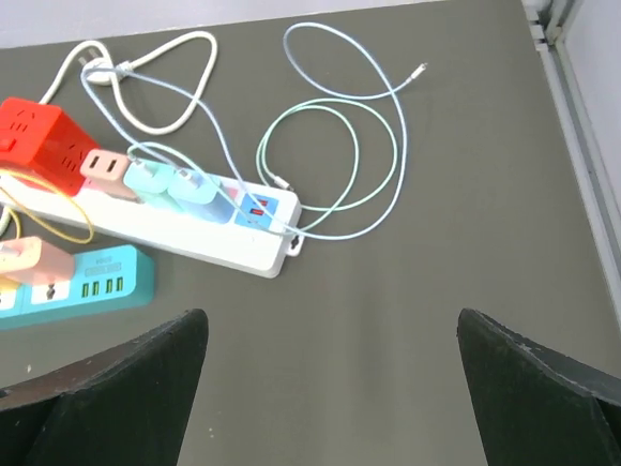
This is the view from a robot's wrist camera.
Operator: Do I correct left or right to get aligned with the white power strip @ [237, 245]?
Robot: left
Operator: How far ahead of the fingertips, in the direction they point, is the white power strip @ [237, 245] (millimeters)? Just the number.
Robot: 168
